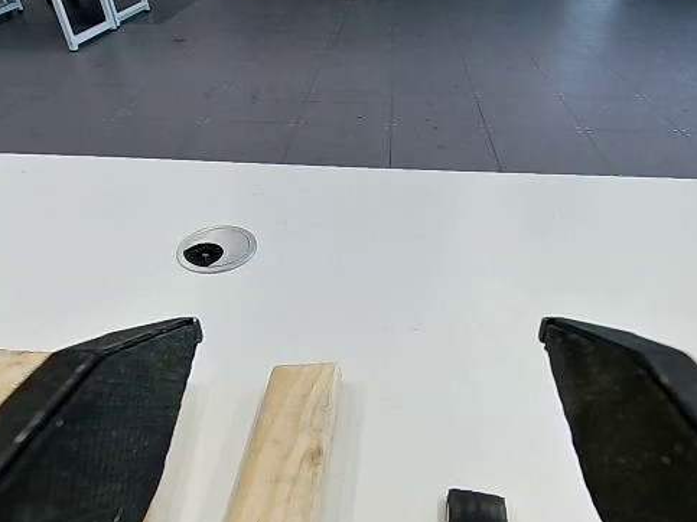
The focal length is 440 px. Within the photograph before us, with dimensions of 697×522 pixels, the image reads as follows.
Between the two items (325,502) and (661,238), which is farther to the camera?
(661,238)

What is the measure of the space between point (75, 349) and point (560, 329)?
9.0 centimetres

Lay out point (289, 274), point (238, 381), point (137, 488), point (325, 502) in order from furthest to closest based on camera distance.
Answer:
point (289, 274) > point (238, 381) > point (325, 502) > point (137, 488)

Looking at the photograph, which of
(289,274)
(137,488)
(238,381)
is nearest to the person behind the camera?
(137,488)

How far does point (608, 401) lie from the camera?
0.070m

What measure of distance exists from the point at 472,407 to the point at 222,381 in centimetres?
14.3

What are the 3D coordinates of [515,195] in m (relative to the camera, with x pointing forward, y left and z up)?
(0.394, -0.151, 0.059)

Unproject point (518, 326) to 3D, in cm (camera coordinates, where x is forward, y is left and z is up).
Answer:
(27.7, -11.1, -4.3)

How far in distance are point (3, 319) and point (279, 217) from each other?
19.8cm

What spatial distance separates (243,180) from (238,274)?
0.130 meters

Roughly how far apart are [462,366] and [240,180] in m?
0.272

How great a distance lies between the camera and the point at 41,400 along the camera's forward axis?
0.061m

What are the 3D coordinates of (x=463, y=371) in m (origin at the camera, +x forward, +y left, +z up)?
(0.252, -0.069, -0.066)

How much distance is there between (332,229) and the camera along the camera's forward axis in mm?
361

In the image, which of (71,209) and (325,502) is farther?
(71,209)

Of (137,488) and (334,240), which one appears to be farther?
(334,240)

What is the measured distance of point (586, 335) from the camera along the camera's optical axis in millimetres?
79

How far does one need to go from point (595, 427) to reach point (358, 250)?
27.2 cm

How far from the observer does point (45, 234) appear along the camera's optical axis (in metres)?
0.364

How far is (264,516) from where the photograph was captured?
172 millimetres

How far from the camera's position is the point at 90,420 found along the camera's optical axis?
2.58 inches

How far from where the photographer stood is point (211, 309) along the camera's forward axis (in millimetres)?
297

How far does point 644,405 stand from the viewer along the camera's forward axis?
0.203 ft
